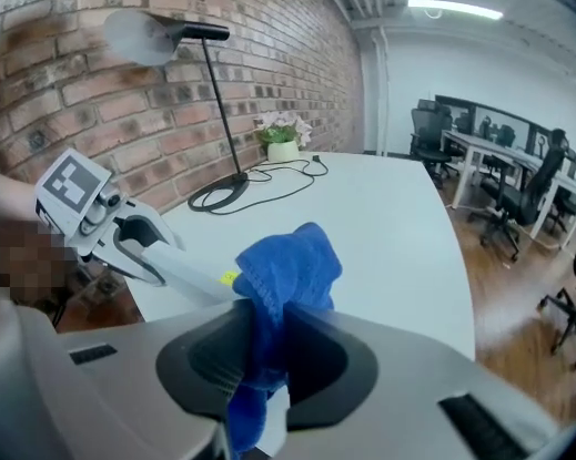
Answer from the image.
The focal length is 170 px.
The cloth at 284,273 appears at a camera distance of 4 in.
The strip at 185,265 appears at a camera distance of 6 in.
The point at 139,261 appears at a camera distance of 6 in.
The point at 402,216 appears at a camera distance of 11 in.
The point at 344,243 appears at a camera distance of 10 in.
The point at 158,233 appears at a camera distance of 8 in.
